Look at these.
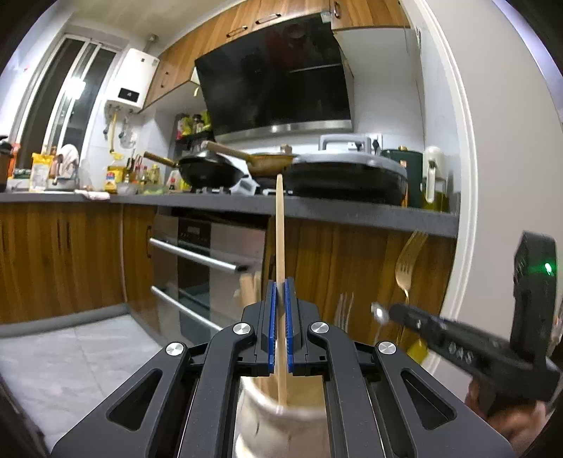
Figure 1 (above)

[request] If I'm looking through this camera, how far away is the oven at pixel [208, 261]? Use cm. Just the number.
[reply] 59.0
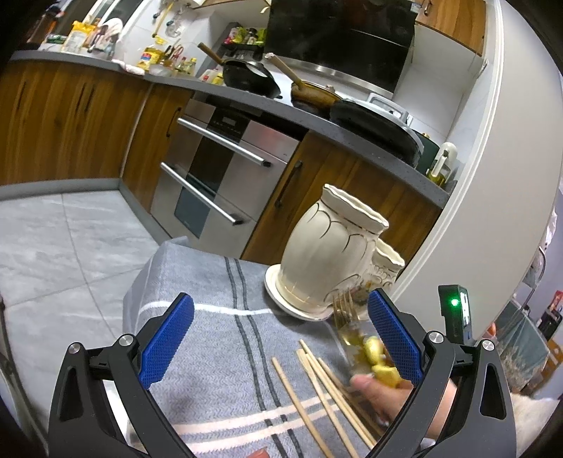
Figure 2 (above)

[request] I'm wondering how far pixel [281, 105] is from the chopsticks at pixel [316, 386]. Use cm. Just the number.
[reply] 66.2
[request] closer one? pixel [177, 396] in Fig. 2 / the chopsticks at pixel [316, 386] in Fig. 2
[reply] pixel [177, 396] in Fig. 2
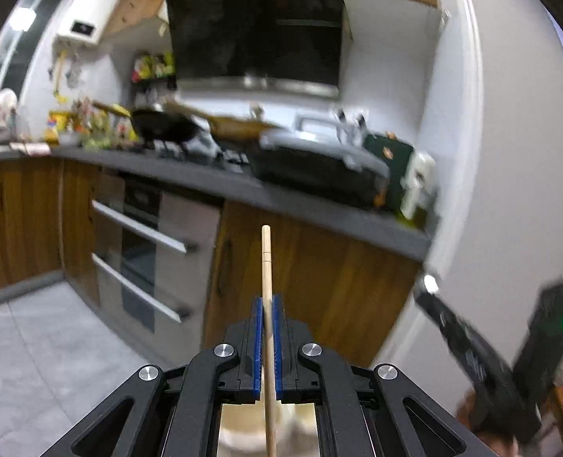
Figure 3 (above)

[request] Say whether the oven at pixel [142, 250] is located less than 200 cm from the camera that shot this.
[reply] yes
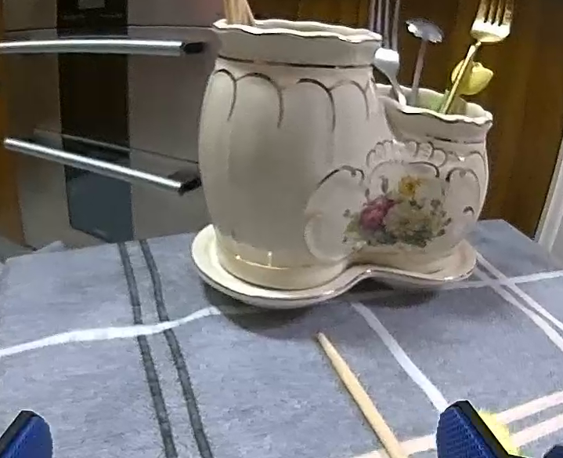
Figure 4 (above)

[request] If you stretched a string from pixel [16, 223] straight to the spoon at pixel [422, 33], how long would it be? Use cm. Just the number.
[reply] 106.5
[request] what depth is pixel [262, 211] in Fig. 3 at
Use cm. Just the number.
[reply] 51.1
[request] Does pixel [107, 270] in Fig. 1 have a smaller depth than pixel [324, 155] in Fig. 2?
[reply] no
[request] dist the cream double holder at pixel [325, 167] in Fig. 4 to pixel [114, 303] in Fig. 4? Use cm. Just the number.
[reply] 13.9
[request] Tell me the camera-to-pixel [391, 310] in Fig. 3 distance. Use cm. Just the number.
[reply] 44.3
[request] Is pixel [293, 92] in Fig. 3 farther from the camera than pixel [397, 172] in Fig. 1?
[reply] yes
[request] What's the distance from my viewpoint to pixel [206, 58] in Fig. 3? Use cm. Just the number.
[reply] 97.2
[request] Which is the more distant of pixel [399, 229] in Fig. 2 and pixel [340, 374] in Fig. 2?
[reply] pixel [399, 229] in Fig. 2
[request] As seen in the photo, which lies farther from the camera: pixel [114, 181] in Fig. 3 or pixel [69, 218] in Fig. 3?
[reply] pixel [69, 218] in Fig. 3
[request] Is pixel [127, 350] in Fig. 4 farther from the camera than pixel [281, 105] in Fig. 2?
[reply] no
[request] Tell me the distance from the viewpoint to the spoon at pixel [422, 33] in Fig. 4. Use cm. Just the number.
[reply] 30.6
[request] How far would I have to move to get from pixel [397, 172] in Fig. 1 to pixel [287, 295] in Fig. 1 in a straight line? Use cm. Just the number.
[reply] 45.3
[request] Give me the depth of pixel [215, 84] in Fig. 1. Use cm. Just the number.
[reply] 104.5
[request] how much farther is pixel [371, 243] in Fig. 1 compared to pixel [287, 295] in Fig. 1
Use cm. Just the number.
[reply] 31.6
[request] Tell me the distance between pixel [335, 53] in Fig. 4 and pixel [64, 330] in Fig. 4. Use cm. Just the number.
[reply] 19.2
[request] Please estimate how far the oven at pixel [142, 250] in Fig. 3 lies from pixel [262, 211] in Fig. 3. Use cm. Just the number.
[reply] 43.2
